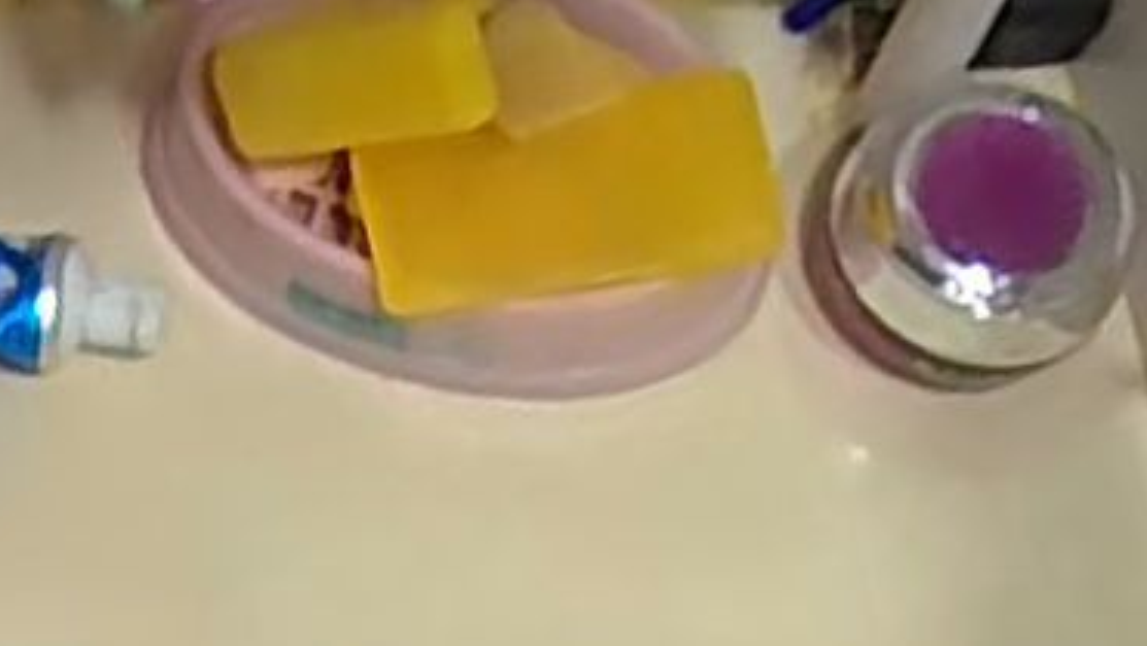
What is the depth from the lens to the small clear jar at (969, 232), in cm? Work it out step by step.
Opposite edges: (803, 232), (1135, 232)
Real size across the view: about 8.0 cm
Size in the image = 1135 - 803 = 332 px
Focal length: about 2190 px
Depth = focal length * real size / size in the image = 2190 * 8.0 / 332 = 52.8 cm
